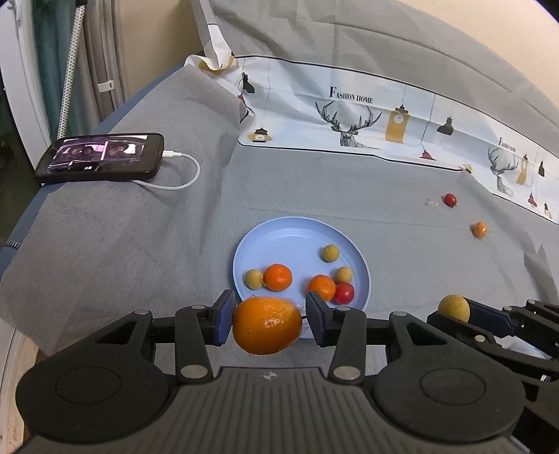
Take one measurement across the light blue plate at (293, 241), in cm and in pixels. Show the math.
True span ≈ 19.9 cm
Opposite edges: (235, 252), (369, 275)
Span in the image = √((369 − 235)² + (275 − 252)²) = 136 px
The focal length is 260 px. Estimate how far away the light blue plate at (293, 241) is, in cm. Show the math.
Distance = focal length × true span / span in the image = 260 × 19.9 / 136 = 38.0 cm
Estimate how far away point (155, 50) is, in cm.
68.1
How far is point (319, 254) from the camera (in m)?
0.400
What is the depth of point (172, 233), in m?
0.288
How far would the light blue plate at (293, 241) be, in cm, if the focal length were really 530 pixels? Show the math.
Distance = focal length × true span / span in the image = 530 × 19.9 / 136 = 77.6 cm
